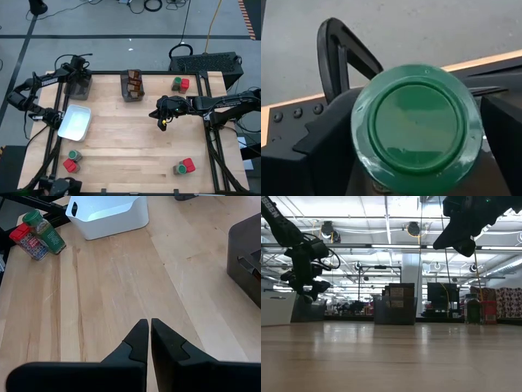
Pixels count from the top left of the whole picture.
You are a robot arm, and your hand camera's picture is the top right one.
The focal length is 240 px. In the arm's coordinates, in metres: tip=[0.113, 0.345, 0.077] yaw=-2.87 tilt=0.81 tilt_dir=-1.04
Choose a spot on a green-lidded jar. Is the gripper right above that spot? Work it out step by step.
Green-lidded jar: pixel (416, 120)
Where the gripper would land: (420, 109)
Error right in the picture ≈ 0.003 m
Error up in the picture ≈ -0.011 m
Picture right, in the arm's axes = (cos(yaw), sin(yaw)) = (cos(-2.87), sin(-2.87)) = (-0.963, -0.268)
Picture up, in the arm's axes = (-sin(yaw), cos(yaw)) = (0.268, -0.963)
Move = error right × picture right + error up × picture up = 0.003 × (-0.963, -0.268) + (-0.011) × (0.268, -0.963) = (-0.006, 0.010) m
New position = tip + move = (0.113, 0.345) + (-0.006, 0.010) = (0.107, 0.355) m
Length of the move = √((-0.006)² + 0.010²) = 0.012 m
Lined up (within 0.02 m)? 0.012 < 0.02, so yes
